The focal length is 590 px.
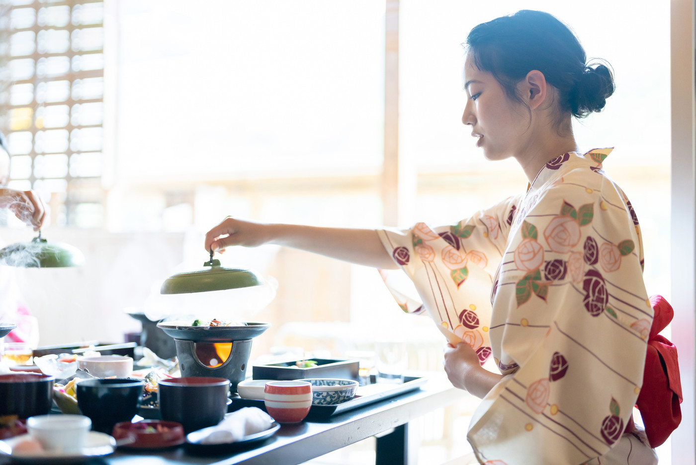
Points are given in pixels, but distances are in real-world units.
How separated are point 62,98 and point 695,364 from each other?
3.69 meters

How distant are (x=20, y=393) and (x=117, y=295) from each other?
2911mm

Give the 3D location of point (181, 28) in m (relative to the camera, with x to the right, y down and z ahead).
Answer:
(-1.07, -1.31, 3.81)

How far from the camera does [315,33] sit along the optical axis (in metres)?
3.50

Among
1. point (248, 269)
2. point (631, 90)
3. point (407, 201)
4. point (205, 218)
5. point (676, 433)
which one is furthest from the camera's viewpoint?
point (205, 218)

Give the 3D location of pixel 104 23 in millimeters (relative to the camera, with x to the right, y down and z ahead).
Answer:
(-1525, -1305, 3715)

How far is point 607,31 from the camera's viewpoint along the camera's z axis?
8.23ft

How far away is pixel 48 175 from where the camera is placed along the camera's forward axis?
12.6 ft

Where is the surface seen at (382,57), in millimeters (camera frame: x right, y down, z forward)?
(167, -858, 2916)

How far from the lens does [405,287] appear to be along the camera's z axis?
1.48 metres

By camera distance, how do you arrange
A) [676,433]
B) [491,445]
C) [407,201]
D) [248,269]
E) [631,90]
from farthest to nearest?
[407,201], [631,90], [676,433], [248,269], [491,445]

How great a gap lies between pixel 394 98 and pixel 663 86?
3.80ft

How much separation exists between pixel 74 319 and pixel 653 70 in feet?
10.8

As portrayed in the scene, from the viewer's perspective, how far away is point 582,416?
37.4 inches

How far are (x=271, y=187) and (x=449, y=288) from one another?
2.46 meters

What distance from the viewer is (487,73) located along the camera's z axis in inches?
46.5

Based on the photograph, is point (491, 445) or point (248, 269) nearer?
point (491, 445)

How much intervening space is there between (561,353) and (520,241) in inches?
7.8

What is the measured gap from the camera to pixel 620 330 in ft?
3.18

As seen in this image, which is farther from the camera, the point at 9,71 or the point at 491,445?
the point at 9,71

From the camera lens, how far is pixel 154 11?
12.7 ft

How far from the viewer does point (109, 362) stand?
3.84 ft

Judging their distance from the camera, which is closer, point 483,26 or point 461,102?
point 483,26
